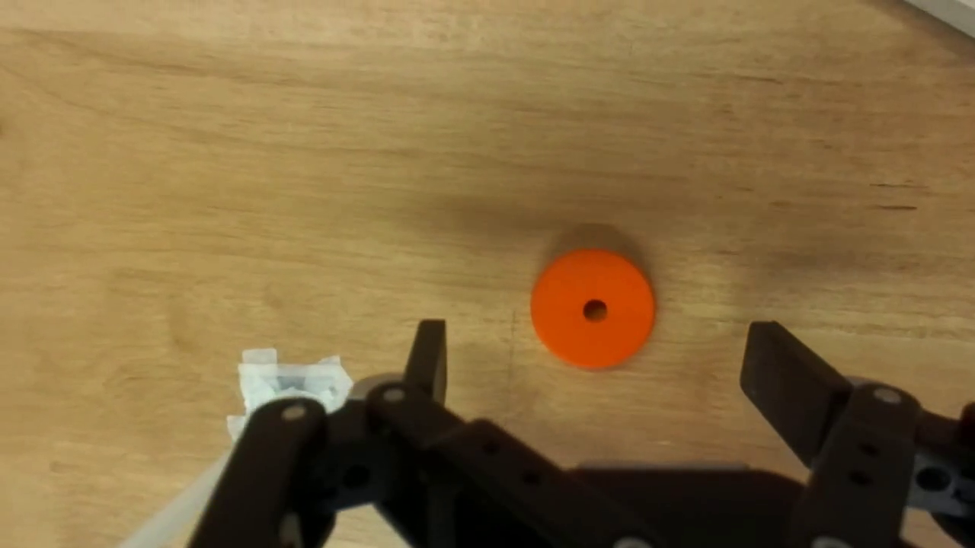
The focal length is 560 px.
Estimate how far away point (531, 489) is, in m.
0.082
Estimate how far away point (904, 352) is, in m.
0.169
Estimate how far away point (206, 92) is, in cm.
18.1
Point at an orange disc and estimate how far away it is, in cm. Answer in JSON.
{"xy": [590, 294], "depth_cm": 16.8}
